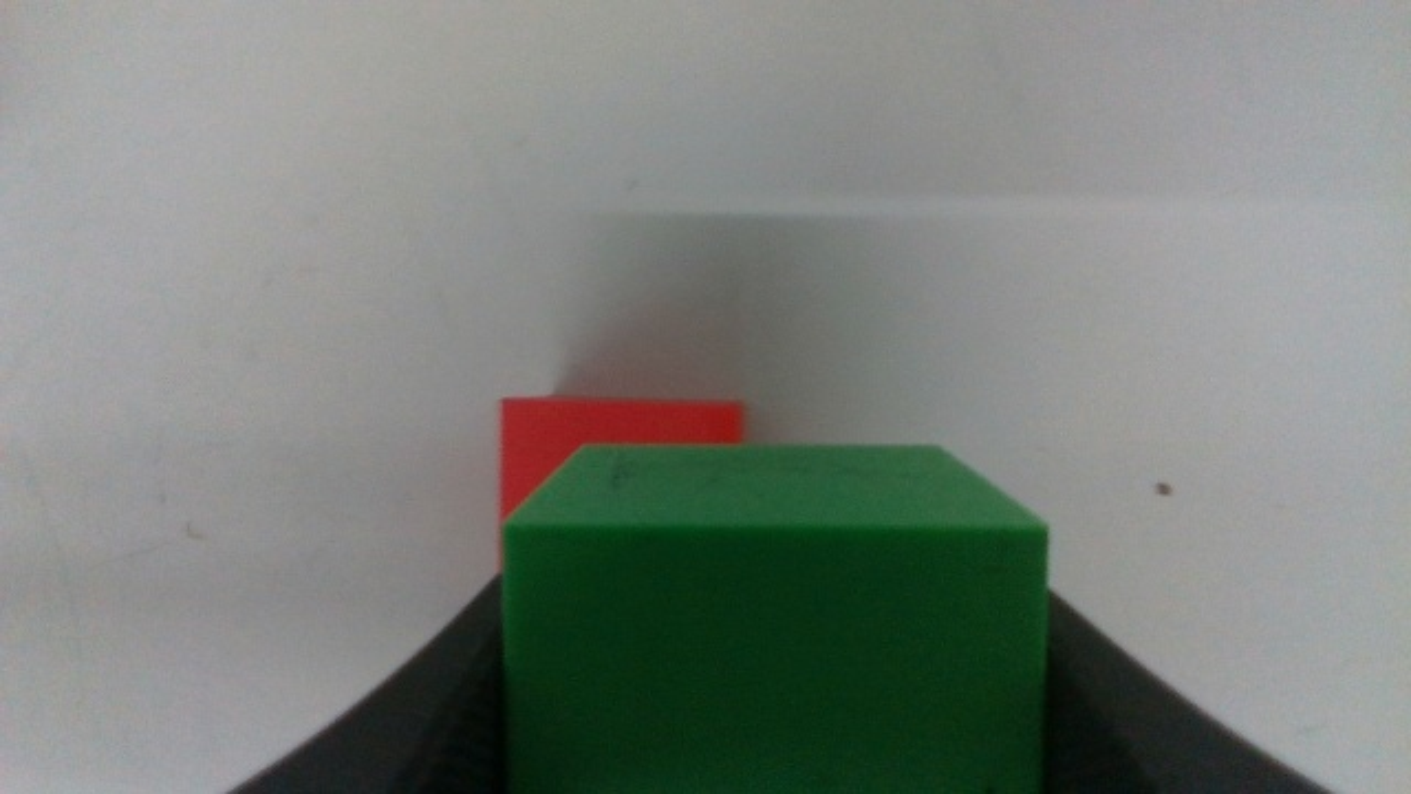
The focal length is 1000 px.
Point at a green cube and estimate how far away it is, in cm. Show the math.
Location: (777, 598)
Opposite edges: (505, 619), (1046, 619)
Span in pixels = 1046 - 505 = 541 px
Physical span: about 5.4 cm
Depth = focal length * physical span / span in pixels = 1000 * 5.4 / 541 = 10.0 cm
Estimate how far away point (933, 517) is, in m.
0.106
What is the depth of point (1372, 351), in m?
0.246
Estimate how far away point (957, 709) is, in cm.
10.0
